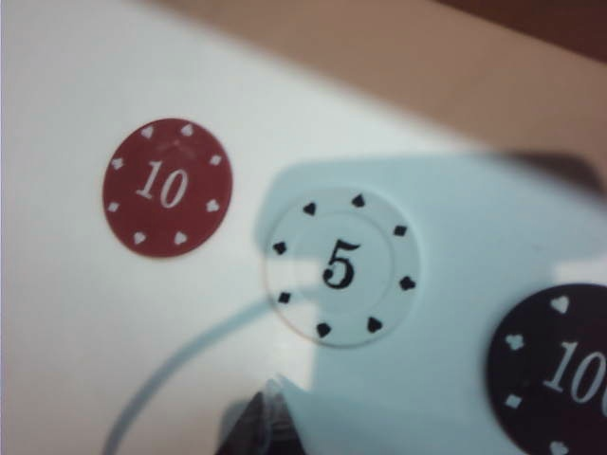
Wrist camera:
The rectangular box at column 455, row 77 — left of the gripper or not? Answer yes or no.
No
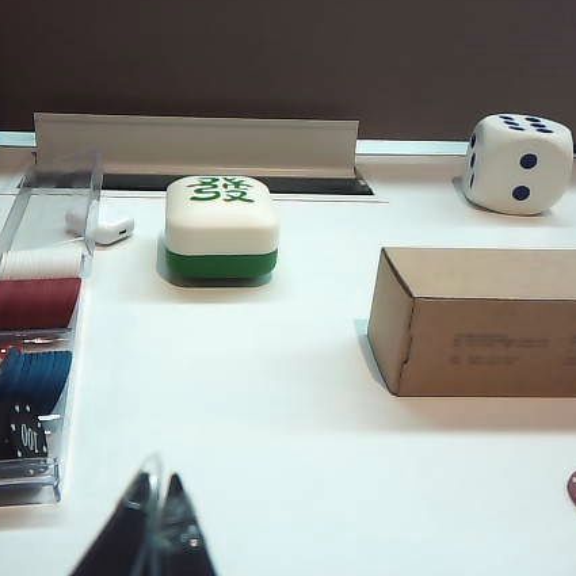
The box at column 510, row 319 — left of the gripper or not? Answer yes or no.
No
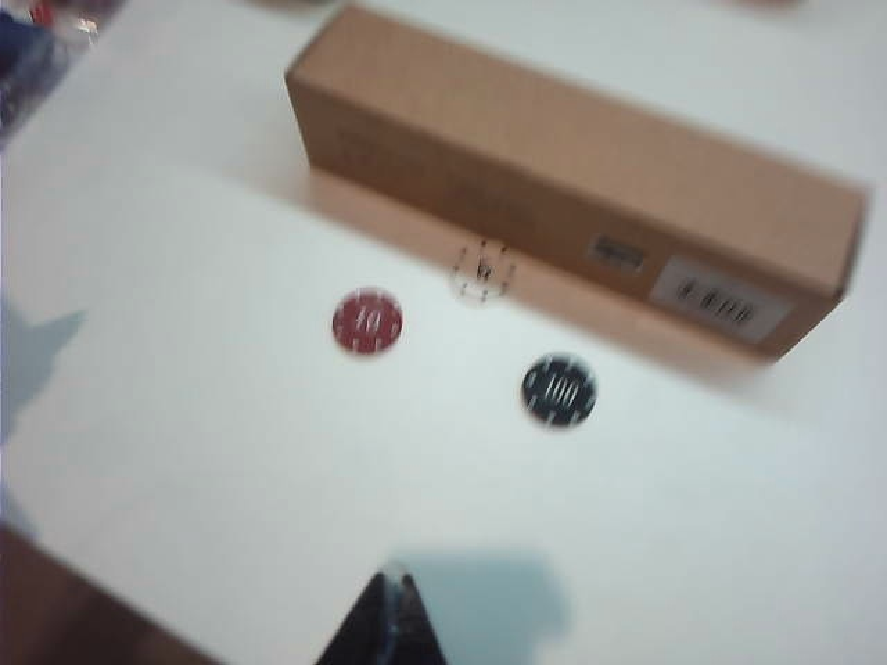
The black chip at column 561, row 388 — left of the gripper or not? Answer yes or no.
No
